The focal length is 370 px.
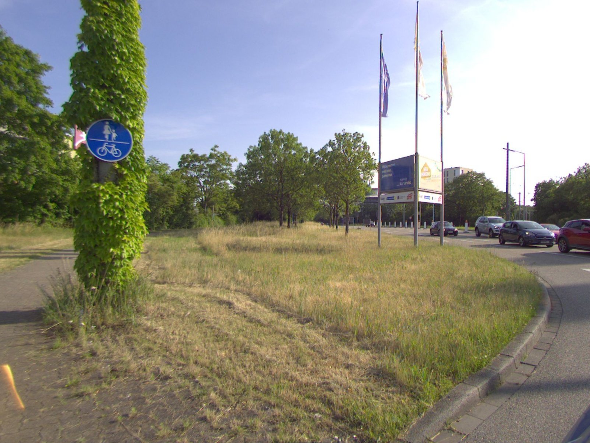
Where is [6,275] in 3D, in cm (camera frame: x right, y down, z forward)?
(-659, 118, 873)

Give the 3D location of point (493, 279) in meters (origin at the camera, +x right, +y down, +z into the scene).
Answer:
(4.18, 1.17, 7.51)

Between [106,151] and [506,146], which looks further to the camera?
[506,146]

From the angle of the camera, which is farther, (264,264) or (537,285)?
(264,264)

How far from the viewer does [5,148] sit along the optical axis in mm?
22608

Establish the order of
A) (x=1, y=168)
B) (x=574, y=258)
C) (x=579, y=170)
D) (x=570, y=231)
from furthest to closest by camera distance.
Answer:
(x=579, y=170) → (x=1, y=168) → (x=570, y=231) → (x=574, y=258)

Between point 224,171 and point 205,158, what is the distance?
4528 mm

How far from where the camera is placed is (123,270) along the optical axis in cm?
957

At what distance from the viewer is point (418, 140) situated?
1635 centimetres

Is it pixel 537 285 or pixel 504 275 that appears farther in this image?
pixel 504 275

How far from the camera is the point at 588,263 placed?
38.9 ft

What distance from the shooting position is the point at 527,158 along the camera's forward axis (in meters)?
38.3

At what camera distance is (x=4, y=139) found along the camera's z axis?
23.0 meters

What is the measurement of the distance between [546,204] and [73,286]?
82419 millimetres

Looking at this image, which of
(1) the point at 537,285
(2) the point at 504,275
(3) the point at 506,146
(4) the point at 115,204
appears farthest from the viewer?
(3) the point at 506,146

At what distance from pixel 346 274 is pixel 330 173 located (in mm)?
28015

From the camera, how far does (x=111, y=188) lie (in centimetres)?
3317

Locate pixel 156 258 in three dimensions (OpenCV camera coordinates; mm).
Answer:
(-4424, 1155, 11996)

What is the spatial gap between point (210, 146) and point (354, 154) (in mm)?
30203

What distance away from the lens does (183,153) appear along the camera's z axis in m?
56.9

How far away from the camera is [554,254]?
14.7 m

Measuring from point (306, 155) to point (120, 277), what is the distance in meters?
28.7

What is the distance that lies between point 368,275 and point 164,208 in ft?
120
